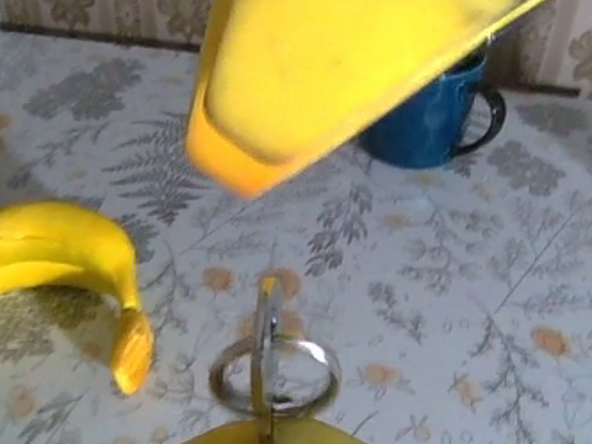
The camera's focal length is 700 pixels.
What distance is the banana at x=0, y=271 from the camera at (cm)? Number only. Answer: 39.6
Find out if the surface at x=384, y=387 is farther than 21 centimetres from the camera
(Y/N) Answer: Y
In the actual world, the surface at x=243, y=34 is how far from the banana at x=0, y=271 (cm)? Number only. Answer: 35.3
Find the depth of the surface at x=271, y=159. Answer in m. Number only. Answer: 0.097
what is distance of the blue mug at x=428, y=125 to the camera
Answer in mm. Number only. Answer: 514
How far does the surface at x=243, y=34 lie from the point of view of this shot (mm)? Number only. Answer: 89
